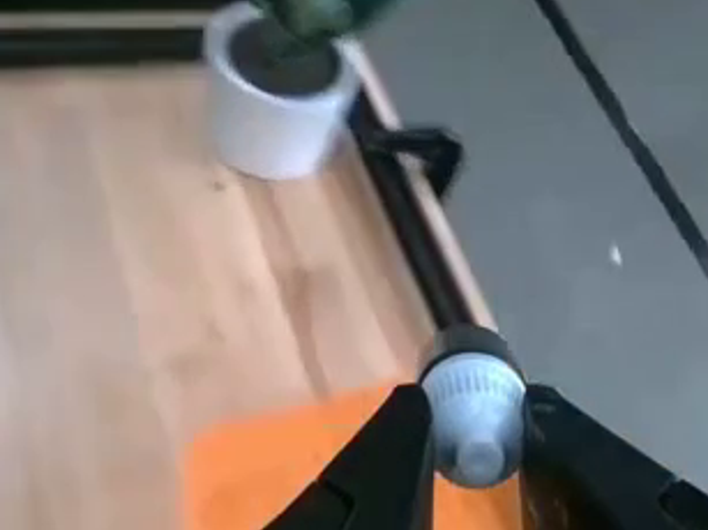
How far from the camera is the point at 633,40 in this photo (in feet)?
7.251

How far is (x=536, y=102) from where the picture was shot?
193.0 cm

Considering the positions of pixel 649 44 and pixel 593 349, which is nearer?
pixel 593 349

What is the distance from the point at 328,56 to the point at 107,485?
29.7 cm

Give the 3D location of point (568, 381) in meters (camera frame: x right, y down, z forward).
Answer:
(0.441, 0.238, 1.490)

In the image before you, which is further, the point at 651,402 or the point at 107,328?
the point at 651,402

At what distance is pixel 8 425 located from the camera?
394 mm

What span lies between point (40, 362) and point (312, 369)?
151 mm

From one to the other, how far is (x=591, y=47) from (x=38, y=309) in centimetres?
201.8

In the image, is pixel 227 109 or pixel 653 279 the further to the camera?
pixel 653 279

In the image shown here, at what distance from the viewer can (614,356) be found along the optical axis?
1.551m

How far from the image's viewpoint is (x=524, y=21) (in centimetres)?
210.4

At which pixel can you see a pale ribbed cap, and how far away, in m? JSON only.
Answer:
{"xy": [473, 411], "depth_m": 0.103}

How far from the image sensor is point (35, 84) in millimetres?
516

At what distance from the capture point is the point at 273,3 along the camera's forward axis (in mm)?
423

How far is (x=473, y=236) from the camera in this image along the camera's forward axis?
163.1cm

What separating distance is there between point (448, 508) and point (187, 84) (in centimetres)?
34.6

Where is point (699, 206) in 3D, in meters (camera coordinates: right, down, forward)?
(0.905, -0.154, 1.885)
